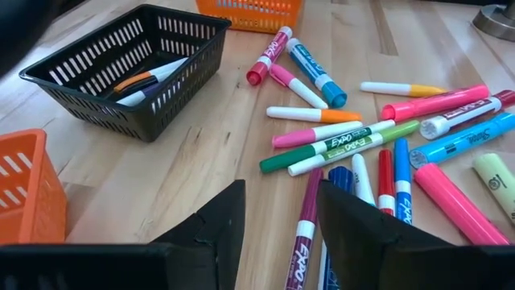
Which is closer to your fingertips, the dark blue EXPO pen at column 340, row 174 or the blue-capped marker at column 335, row 96?
Answer:
The dark blue EXPO pen
How far should you strafe to line up with the black basket at column 158, row 35?
Answer:
12.9 centimeters left
How far must you still advance to be level with the black basket at column 158, row 35?
Answer:
23.3 centimeters
Is the purple marker at column 308, row 229 right of the gripper or left of it?
Answer:
Right
With 10 centimeters more along my pointing direction, would I still be short of the purple marker at column 308, row 229?
Answer:
Nope
Am I supposed to move up or down in my camera frame to point at the purple marker at column 308, row 229?
Answer:
Down
